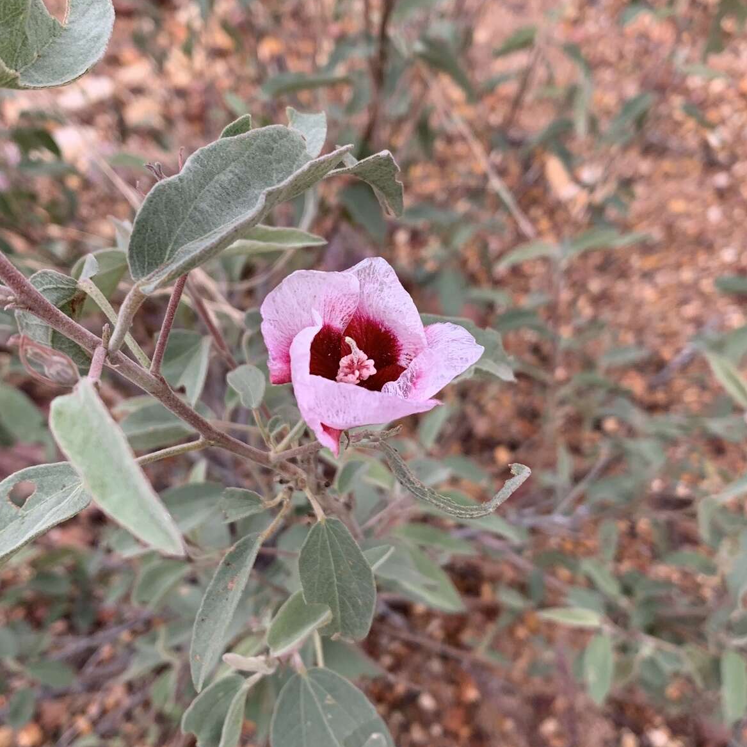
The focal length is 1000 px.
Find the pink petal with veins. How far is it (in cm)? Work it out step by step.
Position in the image: (340, 398)
Edges: (290, 375), (424, 413)
Size in the image = √((424 − 290)² + (413 − 375)²) = 139 px
Physical size ≈ 2.5 cm
Depth = focal length × physical size / size in the image = 1000 × 2.5 / 139 = 18.0 cm
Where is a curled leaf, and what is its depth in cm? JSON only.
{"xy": [9, 35], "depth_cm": 17.9}
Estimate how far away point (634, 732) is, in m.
0.55
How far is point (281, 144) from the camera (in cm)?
18.4
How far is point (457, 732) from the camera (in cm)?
55.1
